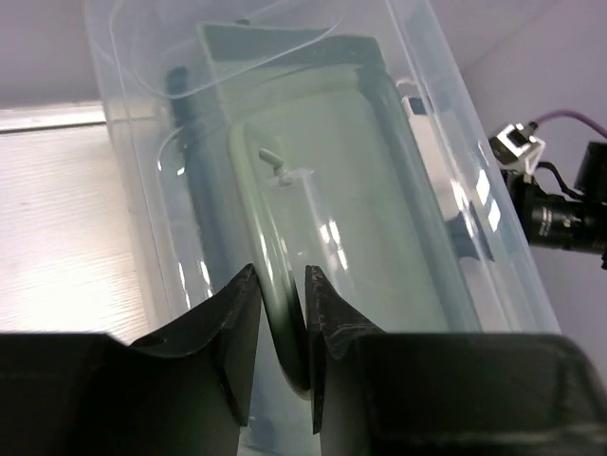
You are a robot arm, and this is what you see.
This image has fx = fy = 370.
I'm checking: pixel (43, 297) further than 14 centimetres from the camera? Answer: Yes.
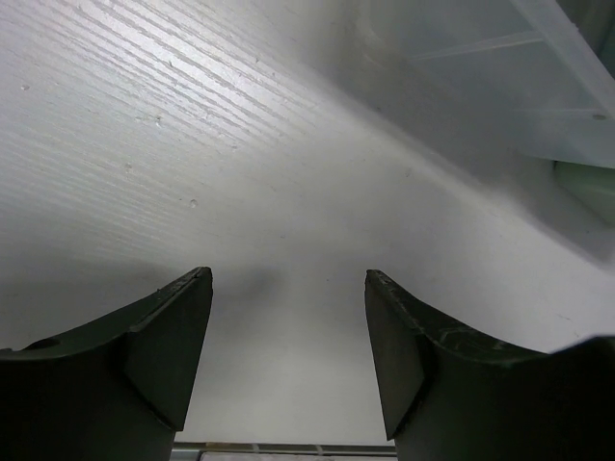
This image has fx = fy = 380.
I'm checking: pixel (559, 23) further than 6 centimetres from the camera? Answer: Yes.
